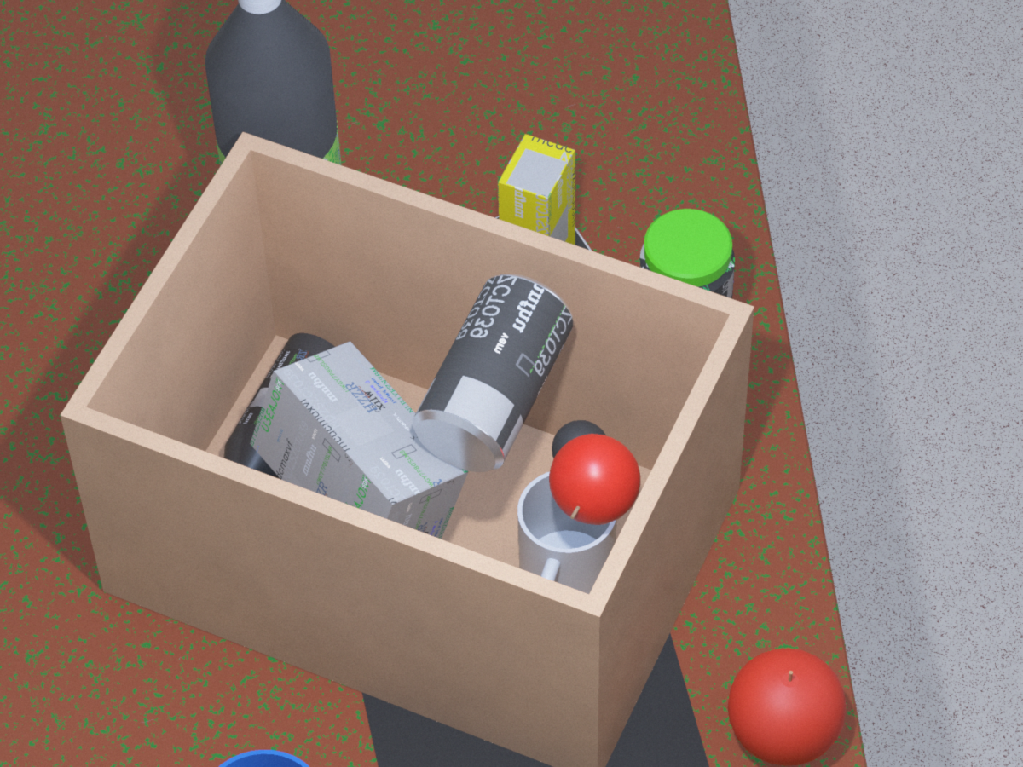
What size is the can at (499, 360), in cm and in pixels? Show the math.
Real size ≈ 13.4 cm
Opposite edges: (447, 462), (539, 282)
Size in the image = √((539 − 447)² + (462 − 282)²) = 202 px
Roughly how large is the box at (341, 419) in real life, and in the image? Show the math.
Real size ≈ 12.3 cm
Opposite edges: (267, 392), (435, 455)
Size in the image = √((435 − 267)² + (455 − 392)²) = 179 px
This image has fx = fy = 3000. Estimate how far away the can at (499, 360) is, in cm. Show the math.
Depth = focal length × real size / size in the image = 3000 × 13.4 / 202 = 199.0 cm
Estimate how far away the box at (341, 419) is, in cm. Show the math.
Depth = focal length × real size / size in the image = 3000 × 12.3 / 179 = 206.1 cm
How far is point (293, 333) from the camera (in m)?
2.236
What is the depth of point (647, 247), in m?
2.111
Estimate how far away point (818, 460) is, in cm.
319.1
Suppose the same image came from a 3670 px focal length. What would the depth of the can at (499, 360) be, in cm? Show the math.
Depth = focal length × real size / size in the image = 3670 × 13.4 / 202 = 243.5 cm
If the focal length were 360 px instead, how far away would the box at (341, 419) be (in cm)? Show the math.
Depth = focal length × real size / size in the image = 360 × 12.3 / 179 = 24.7 cm
